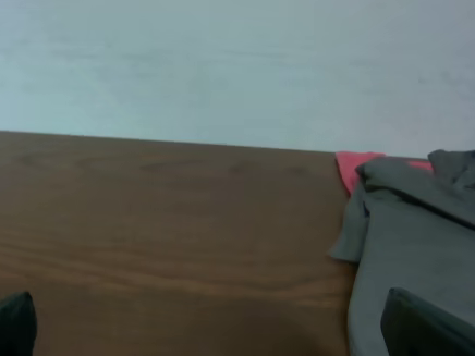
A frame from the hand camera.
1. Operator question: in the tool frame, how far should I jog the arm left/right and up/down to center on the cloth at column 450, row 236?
right by 230 mm, down by 107 mm
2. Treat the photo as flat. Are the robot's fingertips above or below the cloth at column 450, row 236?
below
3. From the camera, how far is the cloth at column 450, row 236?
~332 mm
